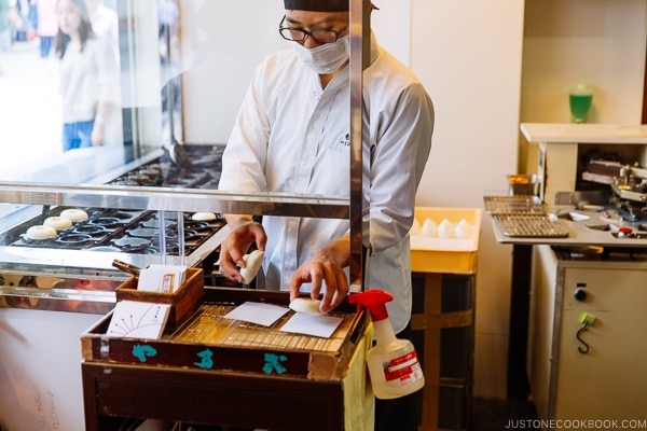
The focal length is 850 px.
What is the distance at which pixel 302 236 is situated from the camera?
1938 millimetres

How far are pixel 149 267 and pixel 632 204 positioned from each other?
1.94 meters

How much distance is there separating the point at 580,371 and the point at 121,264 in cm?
178

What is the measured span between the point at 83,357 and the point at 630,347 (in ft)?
6.47

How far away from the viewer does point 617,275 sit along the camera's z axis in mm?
2801

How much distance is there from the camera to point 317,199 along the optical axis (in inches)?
67.2

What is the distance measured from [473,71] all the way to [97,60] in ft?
5.86

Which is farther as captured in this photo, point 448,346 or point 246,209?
point 448,346

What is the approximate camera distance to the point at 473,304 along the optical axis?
3.04 m

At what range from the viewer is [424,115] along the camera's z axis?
6.23 feet

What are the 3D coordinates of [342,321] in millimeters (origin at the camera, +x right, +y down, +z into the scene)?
(35, 199, 1603)

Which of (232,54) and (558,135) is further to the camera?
(558,135)

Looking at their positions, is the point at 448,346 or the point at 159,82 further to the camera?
the point at 448,346

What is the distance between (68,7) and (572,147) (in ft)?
6.27

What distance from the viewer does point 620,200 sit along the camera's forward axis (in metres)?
3.09

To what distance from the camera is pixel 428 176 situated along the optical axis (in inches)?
144

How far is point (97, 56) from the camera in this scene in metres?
2.25

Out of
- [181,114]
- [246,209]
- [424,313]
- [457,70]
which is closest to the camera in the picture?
[246,209]

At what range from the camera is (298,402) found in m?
1.44

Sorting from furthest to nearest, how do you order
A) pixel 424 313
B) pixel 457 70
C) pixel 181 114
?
pixel 457 70
pixel 424 313
pixel 181 114

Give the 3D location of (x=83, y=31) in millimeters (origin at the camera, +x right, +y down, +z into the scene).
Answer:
(-587, -449, 2090)

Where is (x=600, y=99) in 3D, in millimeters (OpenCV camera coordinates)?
(1342, -563, 4148)

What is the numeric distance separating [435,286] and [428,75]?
1018mm
